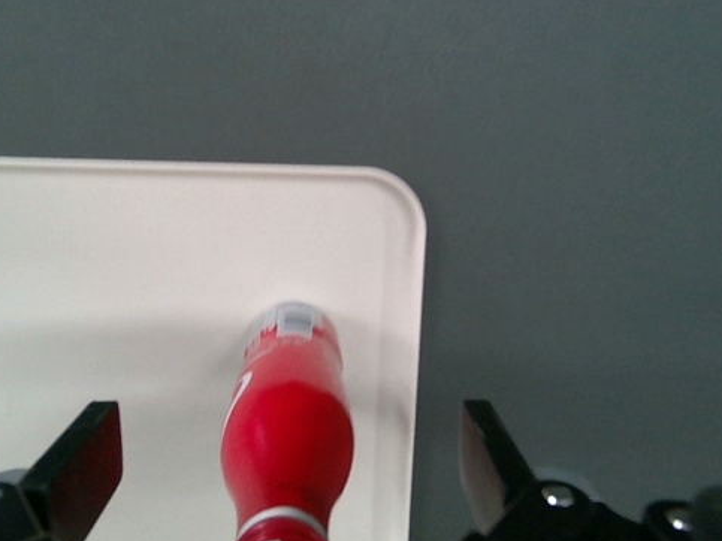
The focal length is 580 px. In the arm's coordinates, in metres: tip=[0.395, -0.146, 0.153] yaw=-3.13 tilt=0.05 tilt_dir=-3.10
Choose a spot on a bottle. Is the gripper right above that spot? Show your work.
Bottle: pixel (289, 432)
Going straight down, the gripper lands at: (289, 279)
Gap right in the picture ≈ 0.000 m
Gap up in the picture ≈ -0.017 m
Picture right, in the arm's axes = (cos(yaw), sin(yaw)) = (cos(-3.13), sin(-3.13)) = (-1.000, -0.012)
Picture up, in the arm's axes = (-sin(yaw), cos(yaw)) = (0.012, -1.000)
Move = gap right * picture right + gap up * picture up = 0.000 * (-1.000, -0.012) + (-0.017) * (0.012, -1.000) = (0.000, 0.017) m
Goal = tip + move = (0.395, -0.146) + (0.000, 0.017) = (0.395, -0.129) m
Length of the move = sqrt(0.000^2 + 0.017^2) = 0.017 m
Lined up (within 0.02 m)? 0.017 < 0.02, so yes
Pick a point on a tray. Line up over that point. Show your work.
Tray: pixel (12, 293)
Going straight down, the gripper lands at: (289, 279)
Gap right in the picture ≈ -0.144 m
Gap up in the picture ≈ -0.003 m
Picture right, in the arm's axes = (cos(yaw), sin(yaw)) = (cos(-3.13), sin(-3.13)) = (-1.000, -0.012)
Picture up, in the arm's axes = (-sin(yaw), cos(yaw)) = (0.012, -1.000)
Move = gap right * picture right + gap up * picture up = -0.144 * (-1.000, -0.012) + (-0.003) * (0.012, -1.000) = (0.144, 0.005) m
Goal = tip + move = (0.395, -0.146) + (0.144, 0.005) = (0.539, -0.141) m
Length of the move = sqrt(0.144^2 + 0.005^2) = 0.144 m
Lined up to begin with (within 0.02 m)? 0.144 >= 0.02, so no
